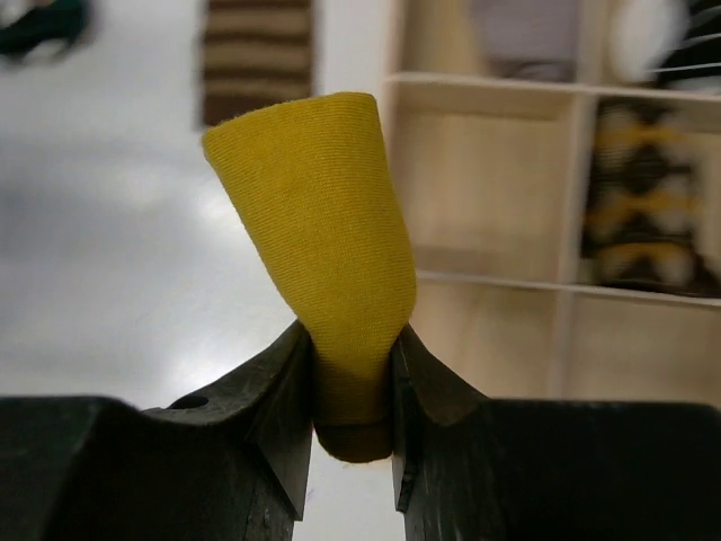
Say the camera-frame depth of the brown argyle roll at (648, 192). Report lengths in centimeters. 23.1 cm
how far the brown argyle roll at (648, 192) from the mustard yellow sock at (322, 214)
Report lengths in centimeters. 20.1 cm
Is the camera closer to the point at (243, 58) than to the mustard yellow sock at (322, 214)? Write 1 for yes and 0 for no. 0
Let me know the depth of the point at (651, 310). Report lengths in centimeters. 27.9 cm
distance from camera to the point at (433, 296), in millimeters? 290 mm
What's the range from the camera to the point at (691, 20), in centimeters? 25.2 cm
